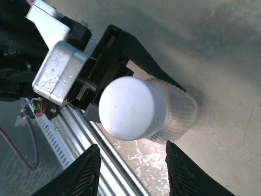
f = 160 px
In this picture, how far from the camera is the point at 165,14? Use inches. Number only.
11.9
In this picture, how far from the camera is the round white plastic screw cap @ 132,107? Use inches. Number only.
3.8
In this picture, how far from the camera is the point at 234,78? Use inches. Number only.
9.7
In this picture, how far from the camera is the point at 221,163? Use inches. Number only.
9.7
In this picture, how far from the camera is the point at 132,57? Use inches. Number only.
6.3
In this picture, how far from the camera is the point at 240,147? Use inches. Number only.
9.3
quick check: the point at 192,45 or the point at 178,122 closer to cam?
point at 178,122
